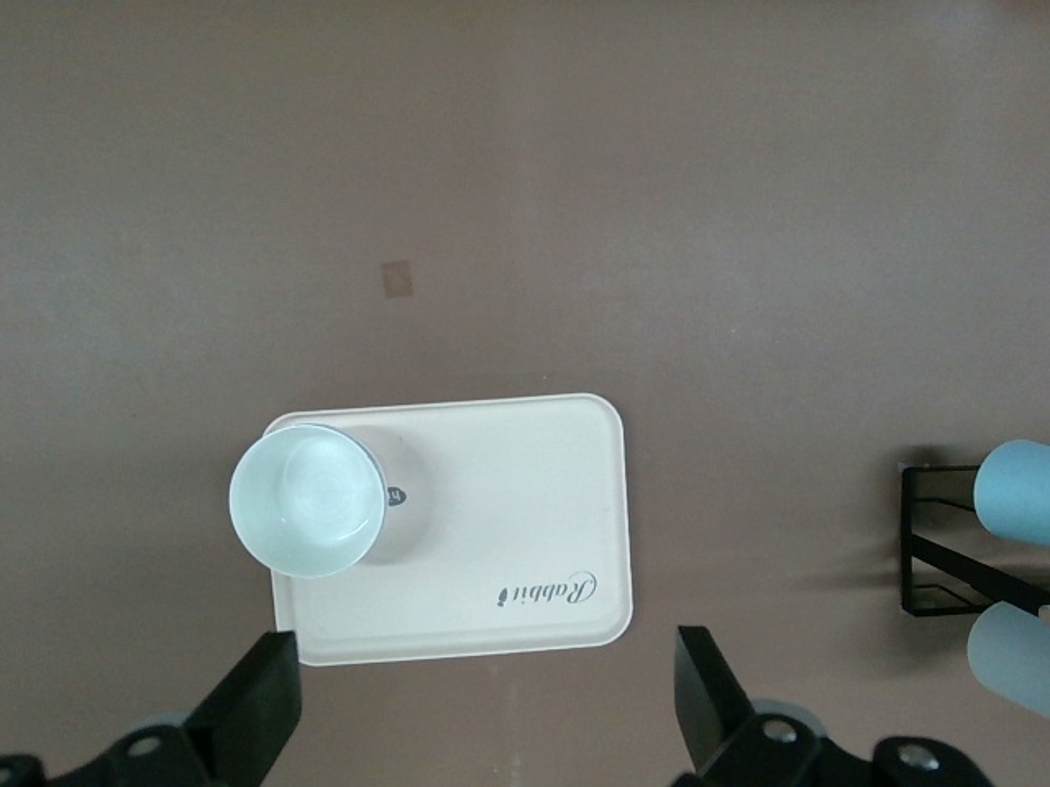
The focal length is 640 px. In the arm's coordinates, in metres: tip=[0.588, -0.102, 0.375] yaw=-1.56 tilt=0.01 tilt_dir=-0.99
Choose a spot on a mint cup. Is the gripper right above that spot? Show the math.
Mint cup: at (307, 487)
Going straight down, the gripper lands at: (514, 437)
Gap right in the image: about -0.173 m
Gap up in the image: about -0.036 m
Image right, in the arm's axes = (cos(yaw), sin(yaw)) = (cos(-1.56), sin(-1.56)) = (0.011, -1.000)
Image up, in the arm's axes = (-sin(yaw), cos(yaw)) = (1.000, 0.011)
Move = gap right * image right + gap up * image up = -0.173 * (0.011, -1.000) + (-0.036) * (1.000, 0.011) = (-0.038, 0.173) m
New position = tip + move = (0.588, -0.102) + (-0.038, 0.173) = (0.550, 0.071) m
Distance to move = sqrt((-0.038)^2 + 0.173^2) = 0.177 m
Lined up (within 0.02 m)? 0.177 >= 0.02, so no
